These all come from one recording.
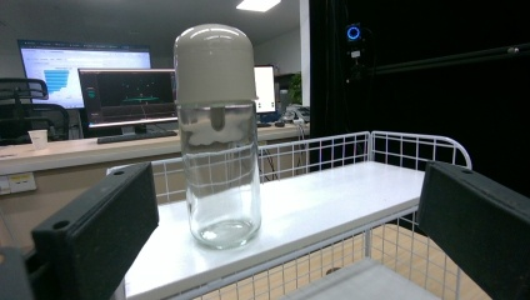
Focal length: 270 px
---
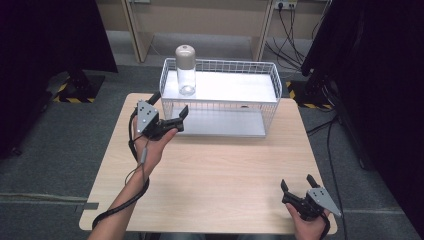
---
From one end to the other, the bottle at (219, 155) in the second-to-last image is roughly 163 mm.
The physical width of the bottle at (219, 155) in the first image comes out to 56 mm.
